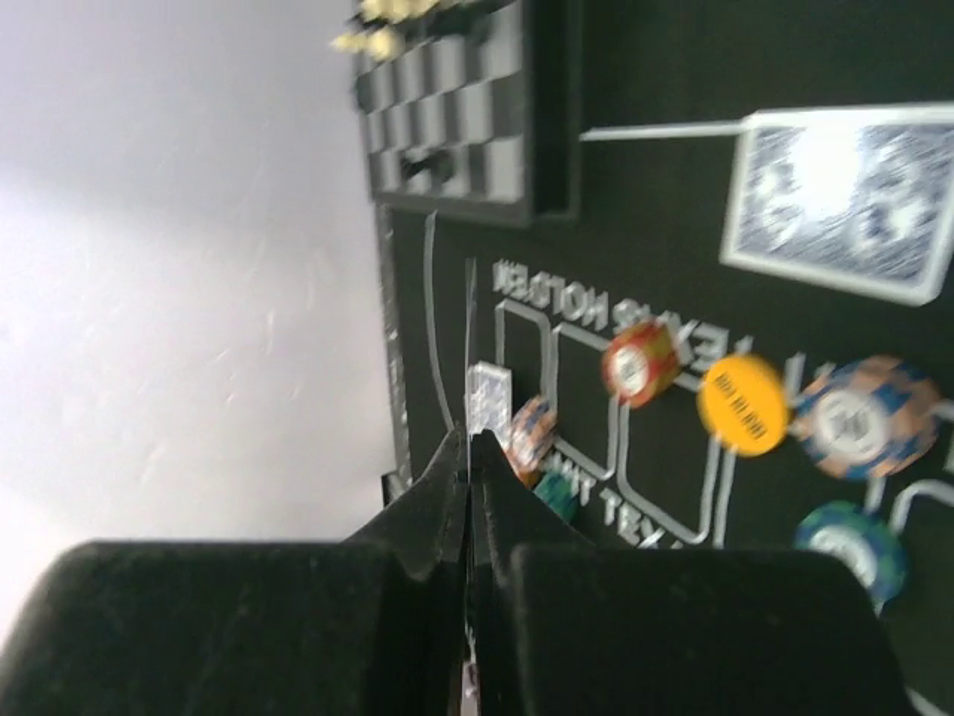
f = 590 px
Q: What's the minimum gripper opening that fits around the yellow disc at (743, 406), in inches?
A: 1.9 inches
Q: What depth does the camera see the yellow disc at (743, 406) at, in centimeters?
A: 27.6 centimeters
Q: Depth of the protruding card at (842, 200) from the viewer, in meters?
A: 0.217 meters
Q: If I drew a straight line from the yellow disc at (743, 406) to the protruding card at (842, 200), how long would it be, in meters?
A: 0.101 meters
